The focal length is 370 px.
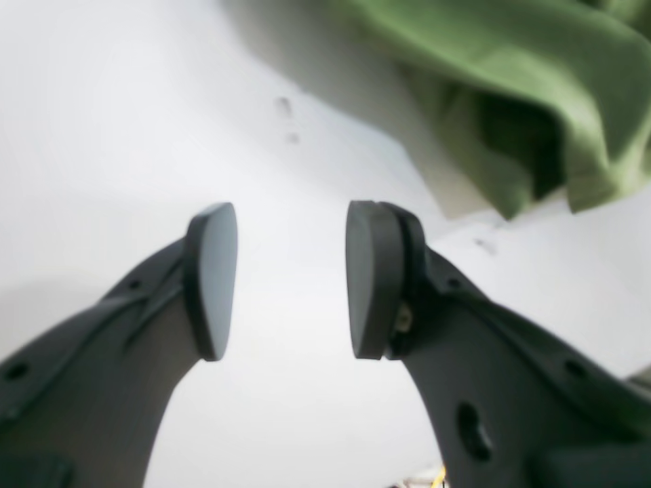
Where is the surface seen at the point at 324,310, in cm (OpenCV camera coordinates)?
(-0.1, 3.2, 17.6)

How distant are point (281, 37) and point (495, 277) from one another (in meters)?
0.16

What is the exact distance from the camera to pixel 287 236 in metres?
0.18

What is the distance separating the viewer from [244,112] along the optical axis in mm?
172

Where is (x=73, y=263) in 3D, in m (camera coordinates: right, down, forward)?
(-0.110, 0.009, 0.153)

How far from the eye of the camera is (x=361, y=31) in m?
0.18

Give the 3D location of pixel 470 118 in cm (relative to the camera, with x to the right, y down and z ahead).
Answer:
(7.0, -6.1, 18.4)

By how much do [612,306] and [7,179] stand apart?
1.007ft

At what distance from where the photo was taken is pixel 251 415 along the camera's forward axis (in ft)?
0.55

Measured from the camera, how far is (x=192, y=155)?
0.17 meters

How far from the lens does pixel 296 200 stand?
178 millimetres

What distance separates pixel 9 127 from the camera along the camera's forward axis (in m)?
0.15

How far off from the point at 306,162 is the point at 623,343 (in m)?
0.20

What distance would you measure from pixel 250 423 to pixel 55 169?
0.14 m

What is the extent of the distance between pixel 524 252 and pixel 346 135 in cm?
11.2

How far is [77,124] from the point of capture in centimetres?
15.5

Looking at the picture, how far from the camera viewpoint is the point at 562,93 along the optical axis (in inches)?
6.71

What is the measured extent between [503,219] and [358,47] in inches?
4.51
